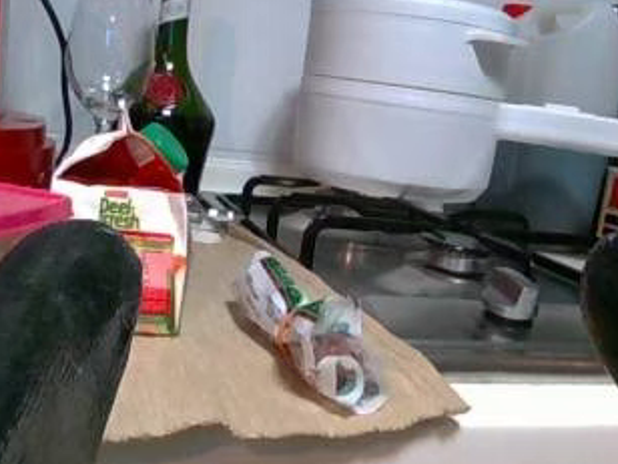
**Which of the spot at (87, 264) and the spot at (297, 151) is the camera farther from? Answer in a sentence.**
The spot at (297, 151) is further.

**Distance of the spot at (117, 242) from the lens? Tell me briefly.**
About 9.7 cm.

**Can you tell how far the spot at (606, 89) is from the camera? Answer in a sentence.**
It's about 78.3 cm away.

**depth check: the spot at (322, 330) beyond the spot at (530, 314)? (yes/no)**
No

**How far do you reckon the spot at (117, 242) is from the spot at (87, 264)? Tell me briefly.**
Around 1.0 cm.

